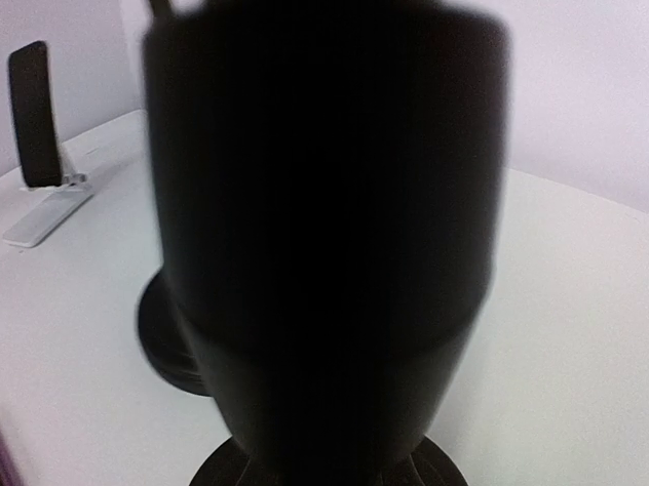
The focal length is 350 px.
The surface at 502,437 or the surface at 506,245: which one is nearer the camera? Format: JSON
=> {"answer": "surface at 502,437"}
Measure how far the surface at 506,245 and the surface at 502,437 are from each other. Report lengths in cm. Format: JSON
=> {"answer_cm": 15.6}
How long would a straight line from the surface at 50,292 to the surface at 532,30 be, in cm? Format: JSON
=> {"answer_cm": 51.5}
What's the as-the-crow-flies distance from the surface at 62,444 to the surface at 208,404, in cm? Format: JSON
=> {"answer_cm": 8.4}
How much distance separates the camera from the surface at 532,30, in cm? Format: JSON
=> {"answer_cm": 28.9}
Between the surface at 50,292 and the surface at 62,444, which is at greater depth? Format: JSON
=> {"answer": "surface at 50,292"}
